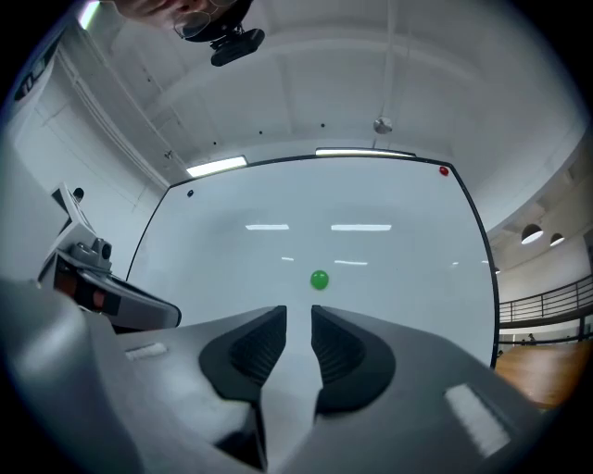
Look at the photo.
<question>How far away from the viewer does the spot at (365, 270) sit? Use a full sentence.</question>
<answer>The spot at (365, 270) is at a depth of 21.6 centimeters.</answer>
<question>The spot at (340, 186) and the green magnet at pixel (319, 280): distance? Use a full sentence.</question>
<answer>From the spot at (340, 186) to the green magnet at pixel (319, 280) it is 21.4 centimeters.</answer>
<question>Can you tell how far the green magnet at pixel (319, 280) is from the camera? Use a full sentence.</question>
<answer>The green magnet at pixel (319, 280) is at a depth of 22.4 centimeters.</answer>
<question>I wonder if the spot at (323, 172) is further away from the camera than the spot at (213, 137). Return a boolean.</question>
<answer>False</answer>
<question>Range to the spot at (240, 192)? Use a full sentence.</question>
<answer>From the viewpoint of this photo, the spot at (240, 192) is 37.3 centimeters away.</answer>
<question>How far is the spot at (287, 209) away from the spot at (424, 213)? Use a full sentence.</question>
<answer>Going straight from the spot at (287, 209) to the spot at (424, 213) covers 29.8 centimeters.</answer>
